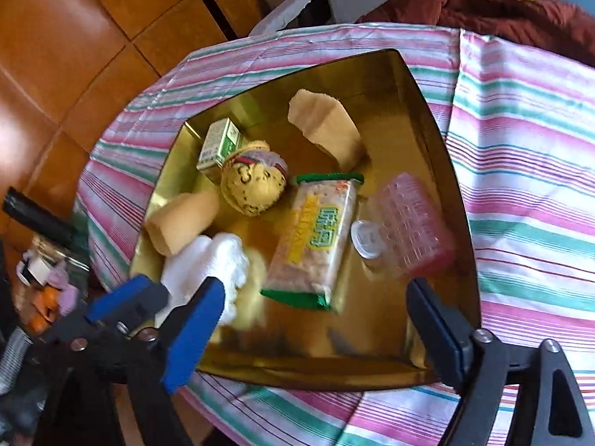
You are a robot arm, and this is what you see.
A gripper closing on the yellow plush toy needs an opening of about 63 mm.
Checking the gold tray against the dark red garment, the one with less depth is the gold tray.
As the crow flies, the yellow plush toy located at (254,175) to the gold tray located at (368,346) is 158 mm.
